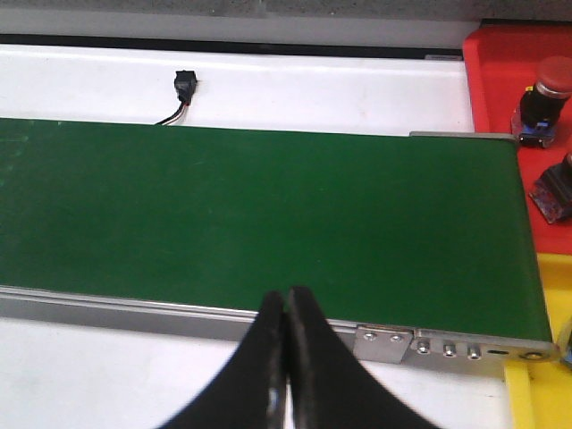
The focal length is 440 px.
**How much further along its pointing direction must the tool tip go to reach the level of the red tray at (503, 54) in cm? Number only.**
38.7

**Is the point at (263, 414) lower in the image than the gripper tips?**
yes

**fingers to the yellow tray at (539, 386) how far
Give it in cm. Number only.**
26.6

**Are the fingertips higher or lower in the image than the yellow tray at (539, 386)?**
higher

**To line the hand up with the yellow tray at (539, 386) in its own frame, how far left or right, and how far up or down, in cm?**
right: 16.9; down: 14.9

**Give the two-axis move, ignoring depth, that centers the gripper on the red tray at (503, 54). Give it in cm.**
right: 22.1; up: 5.5

